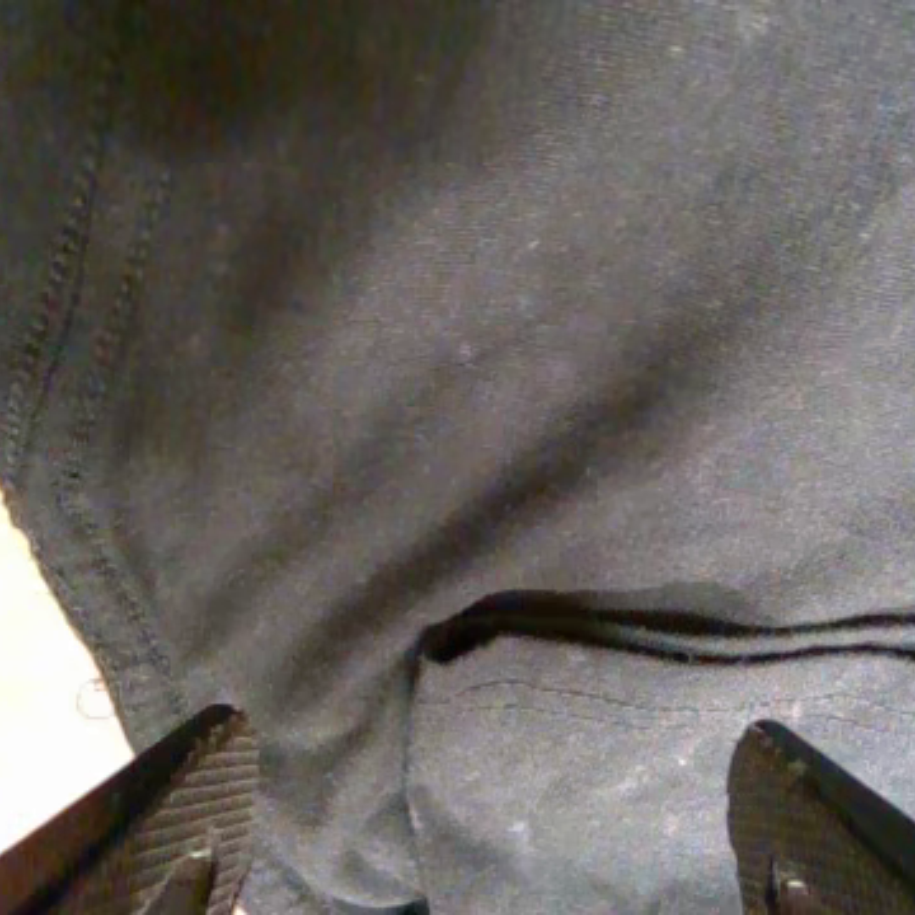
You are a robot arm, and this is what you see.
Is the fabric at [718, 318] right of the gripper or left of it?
right

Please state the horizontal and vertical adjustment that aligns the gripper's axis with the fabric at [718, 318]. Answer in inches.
right 1.2 / up 1.6

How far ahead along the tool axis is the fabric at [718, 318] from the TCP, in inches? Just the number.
1.5

